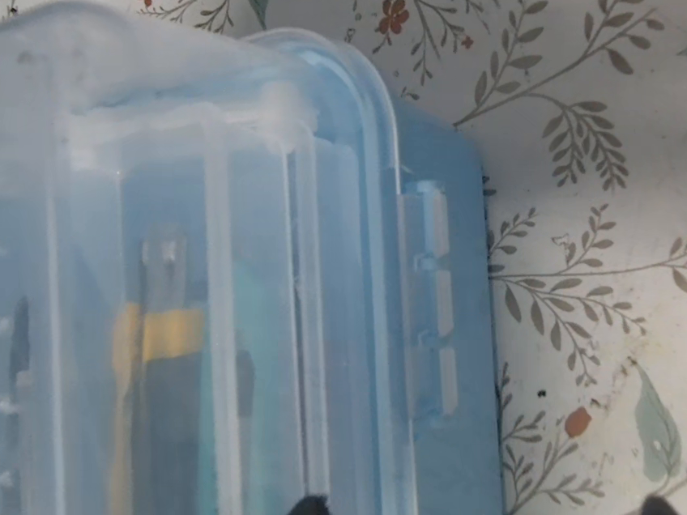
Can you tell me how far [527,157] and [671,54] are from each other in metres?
0.053

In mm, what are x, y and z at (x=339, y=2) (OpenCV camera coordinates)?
(0, -93, 214)

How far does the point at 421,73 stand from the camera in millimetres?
193

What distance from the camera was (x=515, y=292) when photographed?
17.4 centimetres

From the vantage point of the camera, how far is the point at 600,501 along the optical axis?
161mm

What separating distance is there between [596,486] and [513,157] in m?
0.102

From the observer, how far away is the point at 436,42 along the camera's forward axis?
0.189m

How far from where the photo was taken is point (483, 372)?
17.0 cm

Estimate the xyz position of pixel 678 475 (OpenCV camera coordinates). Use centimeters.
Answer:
(9.8, 6.1, 14.6)

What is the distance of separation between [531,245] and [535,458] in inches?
2.57

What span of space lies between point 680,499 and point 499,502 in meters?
0.056

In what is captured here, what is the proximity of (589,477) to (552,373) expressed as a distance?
0.032 m

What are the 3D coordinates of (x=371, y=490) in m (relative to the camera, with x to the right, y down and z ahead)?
(0.008, 0.049, 0.128)

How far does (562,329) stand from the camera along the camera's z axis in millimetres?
166

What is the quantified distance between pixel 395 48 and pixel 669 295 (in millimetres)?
126

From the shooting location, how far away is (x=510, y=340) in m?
0.176

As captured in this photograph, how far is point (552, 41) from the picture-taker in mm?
163

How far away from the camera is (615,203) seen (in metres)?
0.153
